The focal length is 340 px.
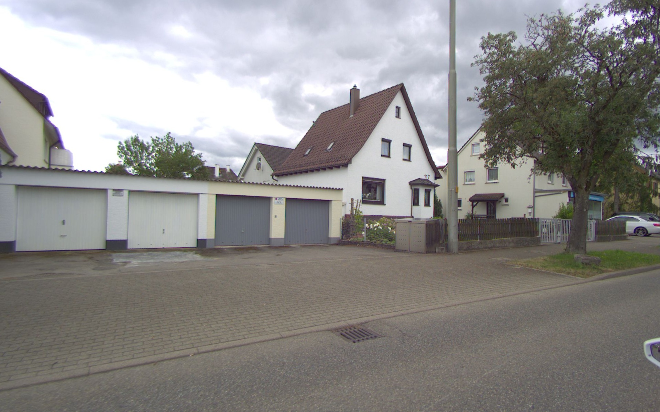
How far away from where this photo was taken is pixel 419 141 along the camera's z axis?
80.6ft

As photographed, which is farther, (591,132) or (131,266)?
(591,132)

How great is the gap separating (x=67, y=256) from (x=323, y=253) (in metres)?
7.60

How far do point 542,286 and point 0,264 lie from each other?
40.6 ft

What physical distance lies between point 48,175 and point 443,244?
13604 millimetres

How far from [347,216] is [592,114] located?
1111 cm

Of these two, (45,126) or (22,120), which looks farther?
(45,126)

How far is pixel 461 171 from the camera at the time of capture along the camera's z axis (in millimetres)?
34117

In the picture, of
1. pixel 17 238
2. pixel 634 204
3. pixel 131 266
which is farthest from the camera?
pixel 634 204

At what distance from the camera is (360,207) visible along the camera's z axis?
69.4ft

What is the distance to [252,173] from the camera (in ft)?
137

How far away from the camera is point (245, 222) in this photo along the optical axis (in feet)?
48.5

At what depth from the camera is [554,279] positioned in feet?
25.7

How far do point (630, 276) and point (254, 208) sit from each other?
1286cm

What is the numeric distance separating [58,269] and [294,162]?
18.5m

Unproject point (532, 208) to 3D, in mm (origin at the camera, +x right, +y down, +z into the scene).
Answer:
(16978, 26, 28749)

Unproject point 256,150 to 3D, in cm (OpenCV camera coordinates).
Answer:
(-909, -669, 4065)

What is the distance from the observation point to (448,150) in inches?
477

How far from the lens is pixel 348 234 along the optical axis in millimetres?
17532

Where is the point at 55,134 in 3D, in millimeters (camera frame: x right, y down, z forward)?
(-17978, -4661, 21988)

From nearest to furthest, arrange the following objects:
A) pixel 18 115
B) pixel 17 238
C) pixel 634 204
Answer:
1. pixel 17 238
2. pixel 18 115
3. pixel 634 204

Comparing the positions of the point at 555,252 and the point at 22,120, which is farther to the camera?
the point at 22,120

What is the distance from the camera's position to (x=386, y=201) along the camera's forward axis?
2260cm
